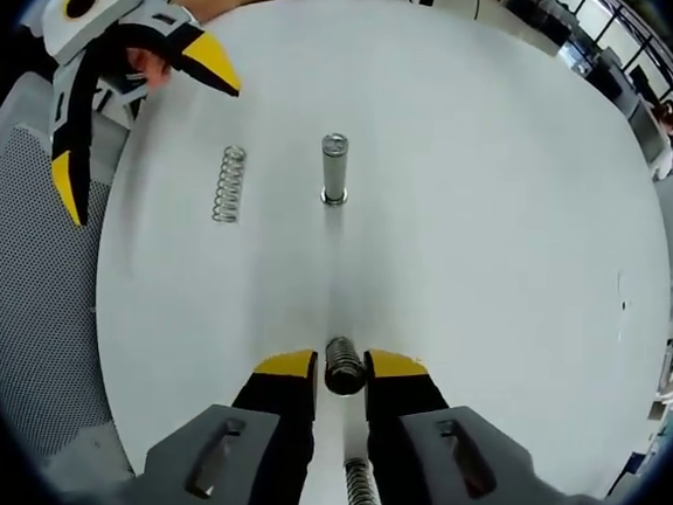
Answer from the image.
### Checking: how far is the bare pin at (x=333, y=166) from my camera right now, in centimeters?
11.5cm

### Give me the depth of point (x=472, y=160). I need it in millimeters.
165mm

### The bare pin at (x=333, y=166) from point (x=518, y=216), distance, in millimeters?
153mm

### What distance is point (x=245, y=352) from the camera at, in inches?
5.3in

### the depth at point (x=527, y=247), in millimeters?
152mm

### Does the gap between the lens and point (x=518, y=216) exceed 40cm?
Nope

